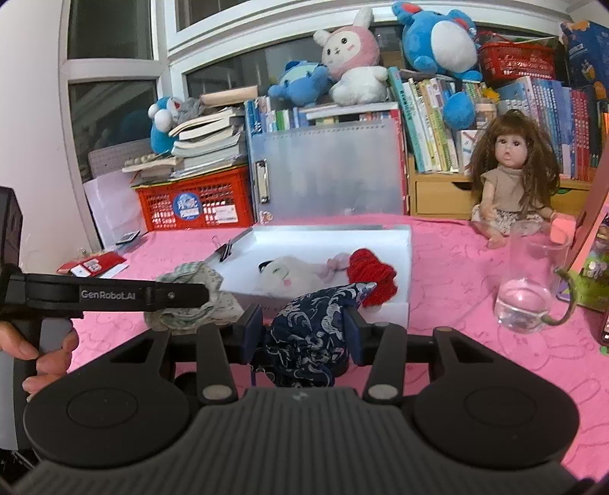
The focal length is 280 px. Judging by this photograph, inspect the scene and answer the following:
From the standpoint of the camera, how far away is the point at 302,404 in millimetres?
53

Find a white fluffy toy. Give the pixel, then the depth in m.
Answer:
(289, 276), 0.331 m

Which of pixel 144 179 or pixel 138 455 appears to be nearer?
pixel 138 455

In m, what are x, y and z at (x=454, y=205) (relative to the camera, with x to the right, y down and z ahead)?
(0.317, -0.078, 0.524)

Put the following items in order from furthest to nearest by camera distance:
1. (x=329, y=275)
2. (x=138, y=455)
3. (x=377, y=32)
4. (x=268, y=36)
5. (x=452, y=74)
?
(x=268, y=36) > (x=377, y=32) > (x=452, y=74) > (x=329, y=275) > (x=138, y=455)

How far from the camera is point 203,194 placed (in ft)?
2.241

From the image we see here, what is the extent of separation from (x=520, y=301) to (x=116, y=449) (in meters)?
0.333

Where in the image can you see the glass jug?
(531, 289)

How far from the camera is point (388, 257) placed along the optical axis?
0.412 m

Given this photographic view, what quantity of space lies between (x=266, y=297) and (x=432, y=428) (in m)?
0.272

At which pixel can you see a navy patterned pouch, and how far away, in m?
(310,335), 0.123 m

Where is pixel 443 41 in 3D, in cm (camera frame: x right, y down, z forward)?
(30.7, -43.5, 44.0)

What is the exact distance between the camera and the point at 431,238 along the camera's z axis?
45.5cm

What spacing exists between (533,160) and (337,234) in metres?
0.391

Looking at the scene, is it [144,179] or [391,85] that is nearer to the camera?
[391,85]

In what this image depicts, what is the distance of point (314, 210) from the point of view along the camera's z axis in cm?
61.5

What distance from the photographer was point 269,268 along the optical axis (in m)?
0.349

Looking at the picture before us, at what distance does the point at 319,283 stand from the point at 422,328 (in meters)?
0.130

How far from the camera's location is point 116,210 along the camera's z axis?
26.68 inches

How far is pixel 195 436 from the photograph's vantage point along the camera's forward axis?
4.1 centimetres
